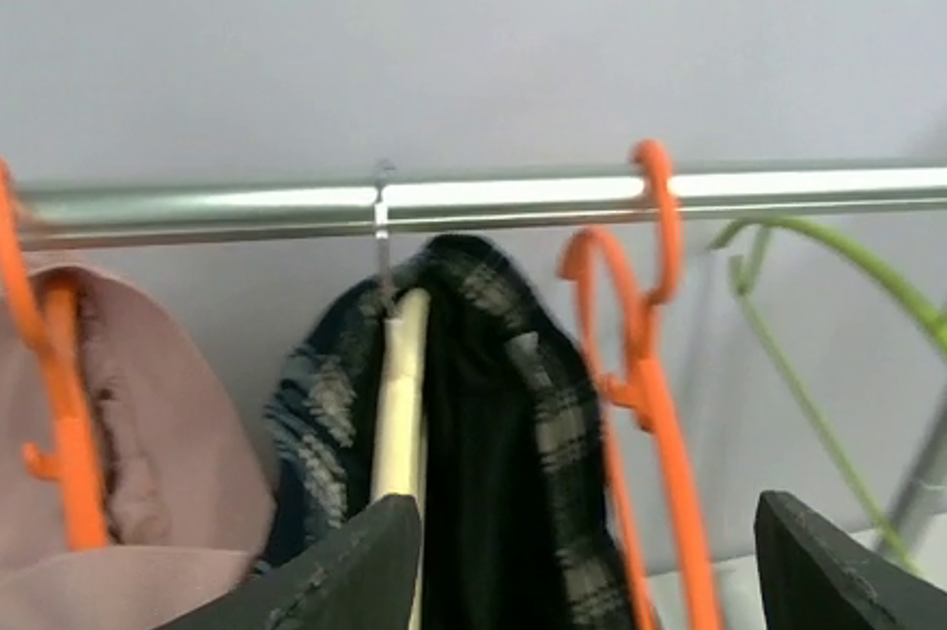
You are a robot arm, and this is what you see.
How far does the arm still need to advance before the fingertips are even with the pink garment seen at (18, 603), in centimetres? ~2.7 centimetres.
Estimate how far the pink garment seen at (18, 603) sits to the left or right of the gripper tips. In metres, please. Left 0.166 metres.
